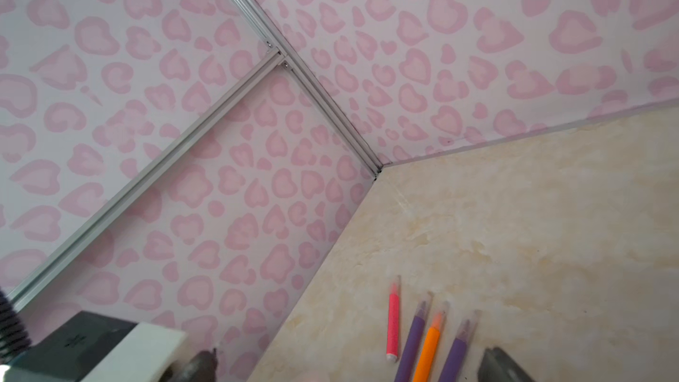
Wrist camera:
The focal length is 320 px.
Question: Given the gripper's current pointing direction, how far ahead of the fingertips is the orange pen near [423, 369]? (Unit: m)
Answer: approx. 0.189 meters

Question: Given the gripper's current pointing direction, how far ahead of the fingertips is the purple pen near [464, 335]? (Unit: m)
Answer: approx. 0.205 meters

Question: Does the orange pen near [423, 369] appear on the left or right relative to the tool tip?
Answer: right

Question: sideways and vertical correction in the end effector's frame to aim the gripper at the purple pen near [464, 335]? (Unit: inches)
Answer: 5.8 inches to the right, then 9.4 inches down

